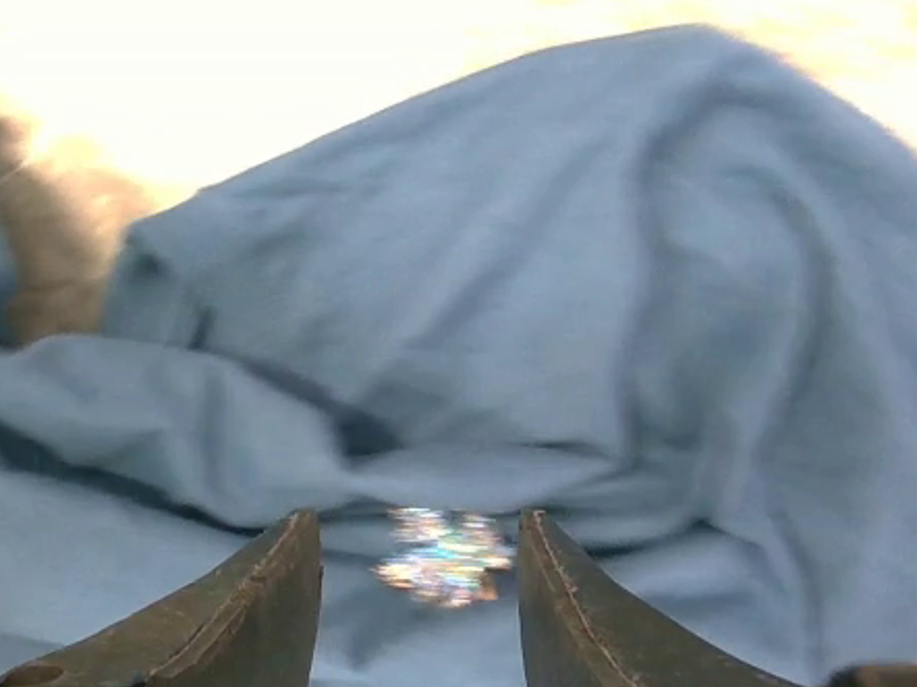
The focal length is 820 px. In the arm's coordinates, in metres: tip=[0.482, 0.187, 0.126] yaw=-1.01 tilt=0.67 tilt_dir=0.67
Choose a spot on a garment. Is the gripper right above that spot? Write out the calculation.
Garment: pixel (625, 287)
Going straight down, the gripper lands at: (459, 421)
Offset right in the picture ≈ 0.047 m
Offset up in the picture ≈ 0.040 m
Picture right, in the arm's axes = (cos(yaw), sin(yaw)) = (cos(-1.01), sin(-1.01)) = (0.532, -0.847)
Picture up, in the arm's axes = (-sin(yaw), cos(yaw)) = (0.847, 0.532)
Move = offset right × picture right + offset up × picture up = 0.047 × (0.532, -0.847) + 0.040 × (0.847, 0.532) = (0.059, -0.019) m
Goal = tip + move = (0.482, 0.187) + (0.059, -0.019) = (0.541, 0.168) m
Length of the move = √(0.059² + (-0.019)²) = 0.062 m
Lined up (within 0.02 m)? 0.062 ≥ 0.02, so no
